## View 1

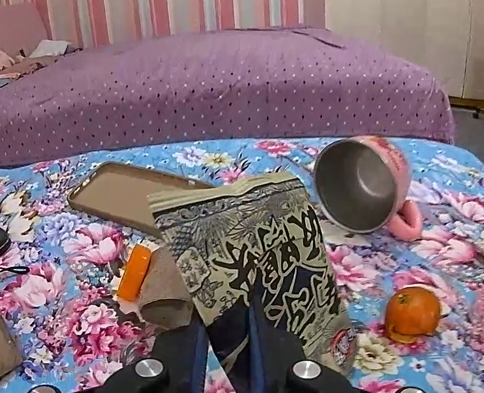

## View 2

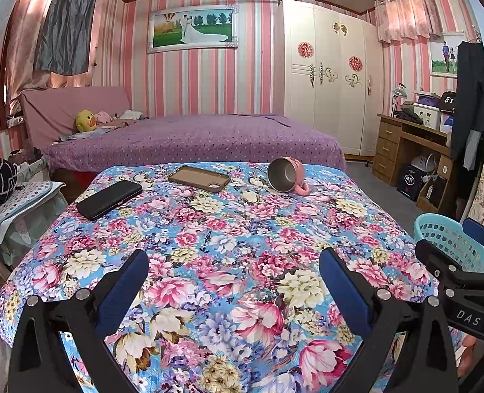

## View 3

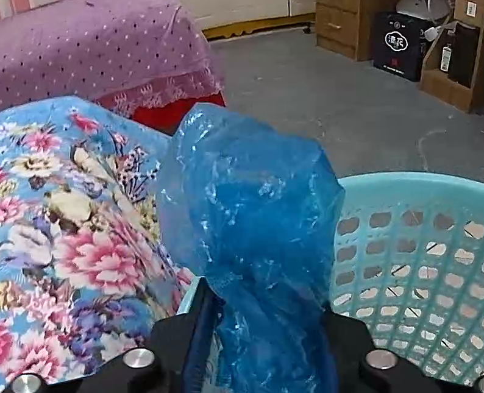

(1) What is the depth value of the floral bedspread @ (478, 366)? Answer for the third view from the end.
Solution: Somewhere near 16.2 cm.
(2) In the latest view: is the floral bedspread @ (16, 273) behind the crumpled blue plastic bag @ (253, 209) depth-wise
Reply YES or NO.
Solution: YES
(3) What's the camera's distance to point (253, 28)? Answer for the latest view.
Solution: I'd estimate 245.2 cm.
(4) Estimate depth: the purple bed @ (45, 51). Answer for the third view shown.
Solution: That's 80.5 cm.
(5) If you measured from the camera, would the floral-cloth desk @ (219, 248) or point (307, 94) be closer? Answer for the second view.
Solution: The floral-cloth desk @ (219, 248) is nearer the lens.
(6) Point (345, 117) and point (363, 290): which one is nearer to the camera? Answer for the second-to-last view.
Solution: Point (363, 290) is the nearer one.
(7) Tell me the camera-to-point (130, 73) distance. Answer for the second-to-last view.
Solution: Roughly 241.3 cm from the viewpoint.
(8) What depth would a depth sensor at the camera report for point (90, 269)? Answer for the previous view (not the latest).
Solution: Roughly 21.6 cm.
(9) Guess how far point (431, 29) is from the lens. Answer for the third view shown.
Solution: Its depth is about 147.2 cm.
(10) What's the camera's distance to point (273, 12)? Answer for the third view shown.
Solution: Roughly 245.3 cm from the viewpoint.
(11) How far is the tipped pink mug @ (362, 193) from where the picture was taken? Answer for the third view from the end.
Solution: Close to 30.9 cm.
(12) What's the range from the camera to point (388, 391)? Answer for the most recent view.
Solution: Close to 6.4 cm.
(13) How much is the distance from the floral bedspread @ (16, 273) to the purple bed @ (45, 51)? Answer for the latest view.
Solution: 82.6 cm
